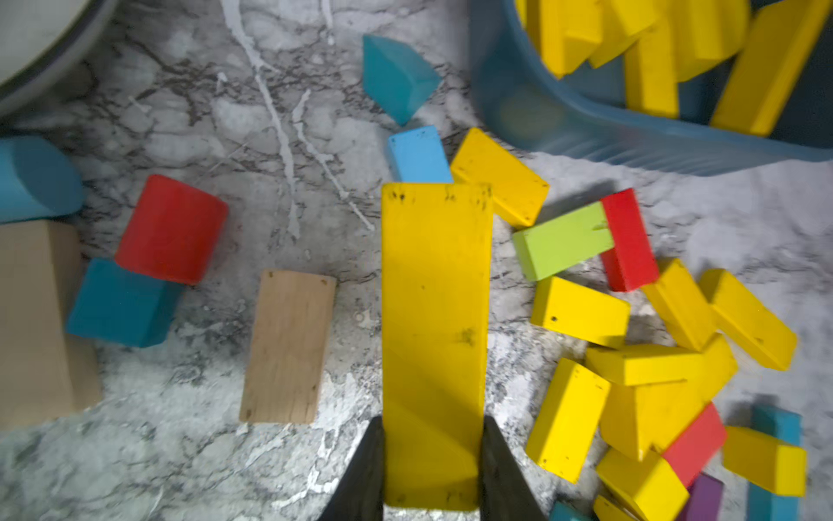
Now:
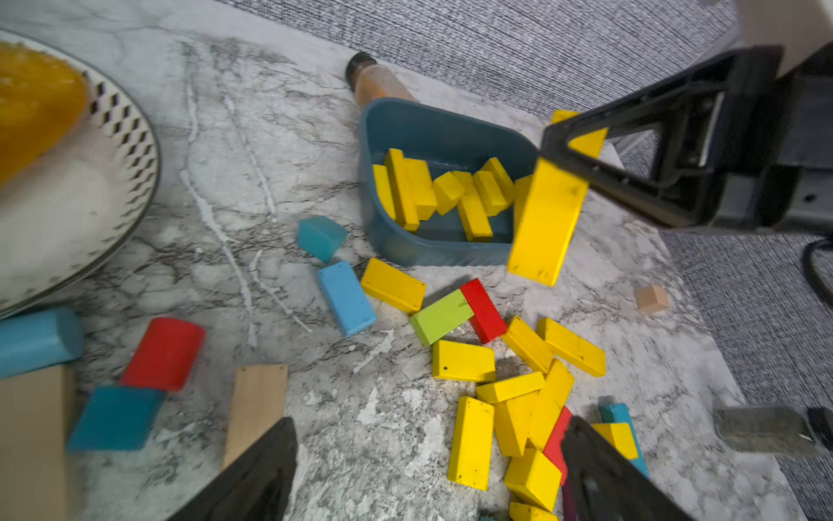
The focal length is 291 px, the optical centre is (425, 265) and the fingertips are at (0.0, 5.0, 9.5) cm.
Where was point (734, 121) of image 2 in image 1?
out of view
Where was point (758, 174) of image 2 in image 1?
out of view
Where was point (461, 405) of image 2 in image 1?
[563, 370]
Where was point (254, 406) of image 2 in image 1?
[284, 327]
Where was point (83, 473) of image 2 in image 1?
[101, 354]
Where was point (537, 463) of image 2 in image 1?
[658, 475]
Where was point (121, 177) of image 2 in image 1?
out of view
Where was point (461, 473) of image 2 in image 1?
[547, 457]
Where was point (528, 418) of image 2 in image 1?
[662, 415]
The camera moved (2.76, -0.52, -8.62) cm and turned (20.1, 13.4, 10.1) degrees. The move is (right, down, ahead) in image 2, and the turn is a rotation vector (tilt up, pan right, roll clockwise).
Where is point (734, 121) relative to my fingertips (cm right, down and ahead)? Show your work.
Same point in image 1: out of view, so can't triangulate
Depth by eye ≈ 11.4 cm
Right of the camera ≈ 12.1 cm
Down from the camera ≈ -5.3 cm
Offset = (right, down, depth) - fingertips = (12.1, -5.3, 11.4) - (0.0, 5.0, 9.5) = (12.1, -10.3, 1.9) cm
Would closing now pinch that exact spot? no
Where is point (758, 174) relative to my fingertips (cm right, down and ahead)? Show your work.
Same point in image 1: out of view, so can't triangulate
Depth by eye ≈ 11.1 cm
Right of the camera ≈ 12.7 cm
Down from the camera ≈ -3.3 cm
Offset = (right, down, depth) - fingertips = (12.7, -3.3, 11.1) - (0.0, 5.0, 9.5) = (12.7, -8.3, 1.6) cm
Would closing now pinch that exact spot? no
